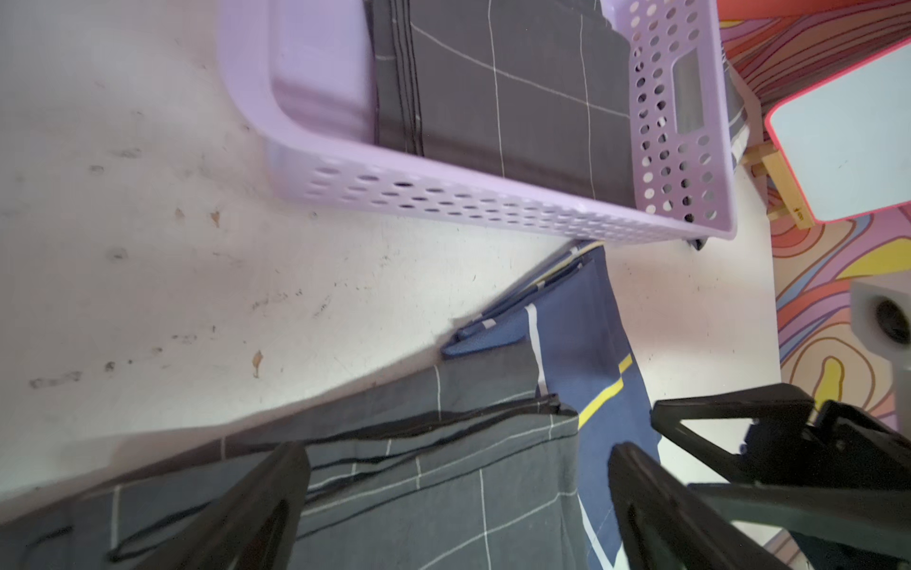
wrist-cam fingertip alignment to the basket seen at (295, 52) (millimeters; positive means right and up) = (-81, 112)
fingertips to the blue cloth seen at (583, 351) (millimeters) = 190
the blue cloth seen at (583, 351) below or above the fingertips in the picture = above
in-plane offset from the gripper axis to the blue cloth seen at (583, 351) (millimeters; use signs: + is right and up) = (102, -75)
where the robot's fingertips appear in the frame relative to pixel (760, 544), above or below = above
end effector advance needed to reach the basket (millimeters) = 131
